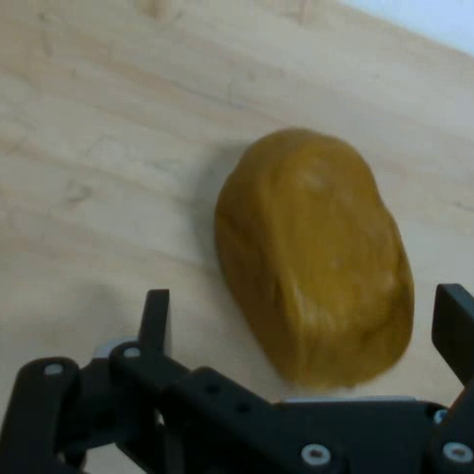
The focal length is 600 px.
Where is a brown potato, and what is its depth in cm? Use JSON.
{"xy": [313, 270], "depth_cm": 19.2}
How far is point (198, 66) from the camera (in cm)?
25.9
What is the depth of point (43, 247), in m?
0.218
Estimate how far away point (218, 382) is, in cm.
11.6
